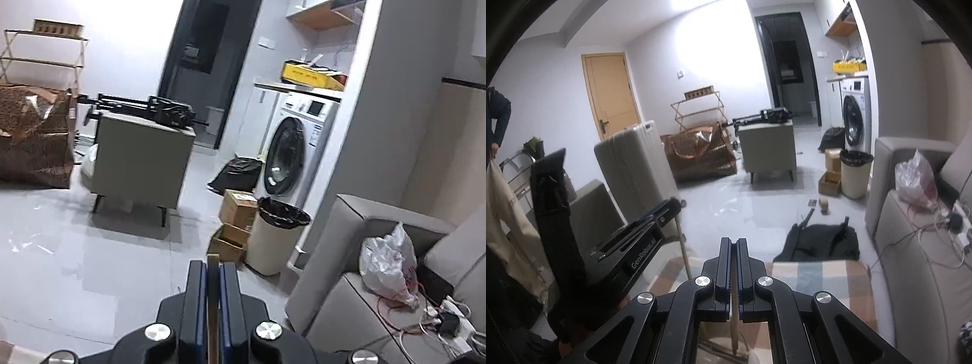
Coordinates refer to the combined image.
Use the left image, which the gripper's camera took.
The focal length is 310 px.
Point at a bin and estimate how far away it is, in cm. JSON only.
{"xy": [276, 236], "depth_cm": 126.1}
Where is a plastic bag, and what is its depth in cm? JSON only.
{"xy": [387, 261], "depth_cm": 70.6}
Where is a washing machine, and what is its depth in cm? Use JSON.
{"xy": [294, 151], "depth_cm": 165.0}
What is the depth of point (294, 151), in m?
1.65
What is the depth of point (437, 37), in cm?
112.3
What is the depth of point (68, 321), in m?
0.81
